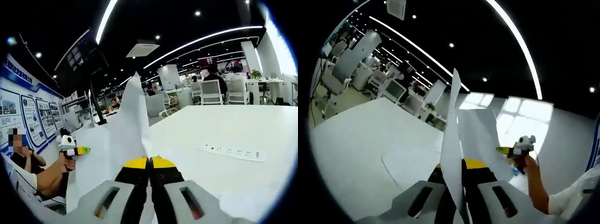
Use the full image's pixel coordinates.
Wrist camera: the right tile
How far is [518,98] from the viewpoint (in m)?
2.918

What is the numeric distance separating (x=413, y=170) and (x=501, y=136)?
2.901m

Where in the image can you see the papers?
[456, 140]

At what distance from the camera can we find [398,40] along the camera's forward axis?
11.027 ft

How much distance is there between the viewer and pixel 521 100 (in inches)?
110.39

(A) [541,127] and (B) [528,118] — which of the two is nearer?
(A) [541,127]

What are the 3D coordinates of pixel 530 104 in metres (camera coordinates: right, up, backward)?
(2.193, 0.242, -2.485)

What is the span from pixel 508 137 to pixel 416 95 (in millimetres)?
2782

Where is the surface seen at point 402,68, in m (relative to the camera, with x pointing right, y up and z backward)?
(-1.624, 1.237, -2.241)

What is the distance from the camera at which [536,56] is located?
1.487m

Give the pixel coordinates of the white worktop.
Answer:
(362, 145)

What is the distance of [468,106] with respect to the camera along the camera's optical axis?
15.328ft

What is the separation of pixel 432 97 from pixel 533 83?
207.18 inches

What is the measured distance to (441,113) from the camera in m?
6.035

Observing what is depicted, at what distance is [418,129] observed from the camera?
0.651m

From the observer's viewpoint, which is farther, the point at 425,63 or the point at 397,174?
the point at 425,63

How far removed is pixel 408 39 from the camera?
269.1cm

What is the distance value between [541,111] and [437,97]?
5.446 m

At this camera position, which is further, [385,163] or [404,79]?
[404,79]
